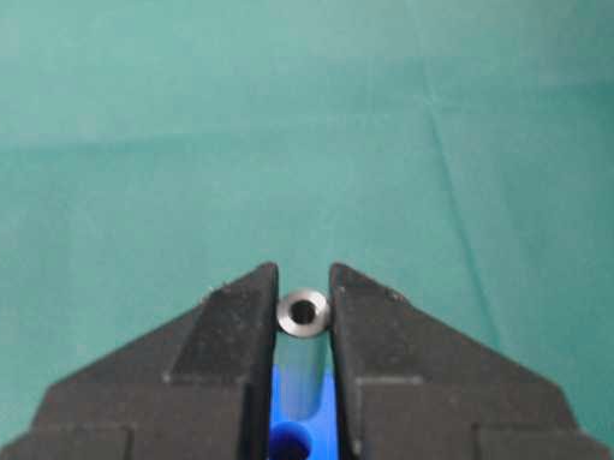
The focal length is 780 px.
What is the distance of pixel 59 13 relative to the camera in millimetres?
382

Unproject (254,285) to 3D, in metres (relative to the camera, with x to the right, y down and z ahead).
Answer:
(-0.009, 0.010, 0.136)

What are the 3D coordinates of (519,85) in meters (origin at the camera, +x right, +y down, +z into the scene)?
(0.097, -0.066, 0.359)

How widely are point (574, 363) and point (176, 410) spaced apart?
0.225 metres

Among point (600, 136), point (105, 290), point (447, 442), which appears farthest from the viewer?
point (600, 136)

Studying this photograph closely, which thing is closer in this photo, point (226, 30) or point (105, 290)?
point (105, 290)

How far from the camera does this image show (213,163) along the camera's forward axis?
0.332 m

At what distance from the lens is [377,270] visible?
30.3cm

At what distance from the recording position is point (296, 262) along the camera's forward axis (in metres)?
0.305

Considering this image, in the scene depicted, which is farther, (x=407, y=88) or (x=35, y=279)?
(x=407, y=88)

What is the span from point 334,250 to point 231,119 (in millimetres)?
81

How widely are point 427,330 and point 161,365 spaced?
3.8 cm

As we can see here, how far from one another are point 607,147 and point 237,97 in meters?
0.163

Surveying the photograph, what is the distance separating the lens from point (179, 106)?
0.350m

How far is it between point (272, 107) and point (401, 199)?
0.243 feet

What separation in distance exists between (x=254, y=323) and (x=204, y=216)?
0.664 feet

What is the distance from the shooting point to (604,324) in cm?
29.1

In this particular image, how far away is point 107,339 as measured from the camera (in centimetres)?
28.6

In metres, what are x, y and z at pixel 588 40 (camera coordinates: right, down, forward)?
(0.134, -0.090, 0.376)

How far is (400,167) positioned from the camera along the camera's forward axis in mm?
332

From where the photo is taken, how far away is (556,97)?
1.164ft

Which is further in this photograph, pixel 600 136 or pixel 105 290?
pixel 600 136

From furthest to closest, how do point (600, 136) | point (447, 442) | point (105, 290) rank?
point (600, 136)
point (105, 290)
point (447, 442)
